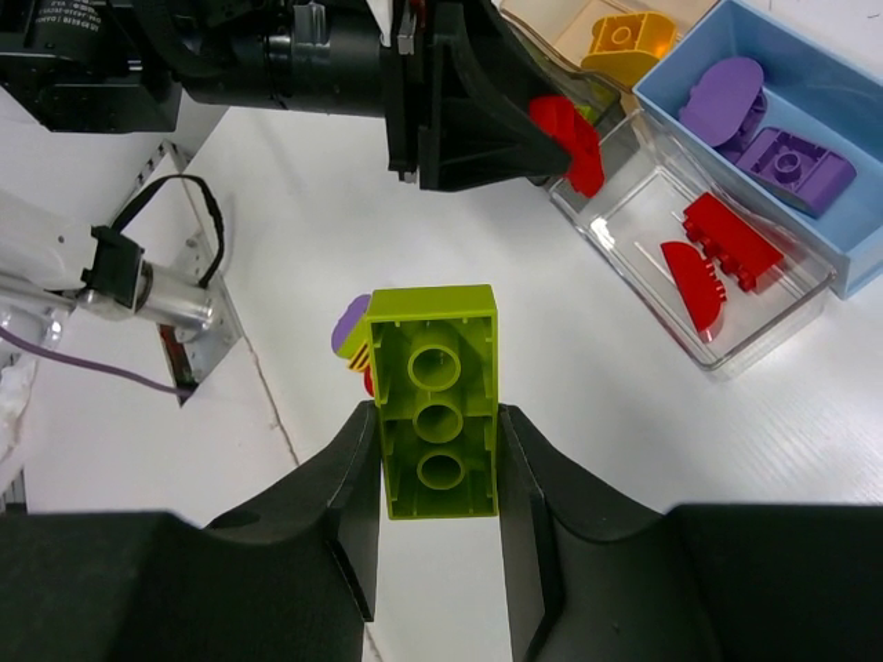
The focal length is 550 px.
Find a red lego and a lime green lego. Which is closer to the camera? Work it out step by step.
Red lego: pixel (747, 255), depth ≈ 31.7 cm
Lime green lego: pixel (433, 334), depth ≈ 13.2 cm
Depths: 13.2 < 31.7
Closer: lime green lego
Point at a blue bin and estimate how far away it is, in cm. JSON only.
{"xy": [822, 99], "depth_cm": 31.6}
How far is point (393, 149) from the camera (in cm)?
27.9
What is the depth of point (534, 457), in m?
0.104
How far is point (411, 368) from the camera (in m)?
0.130
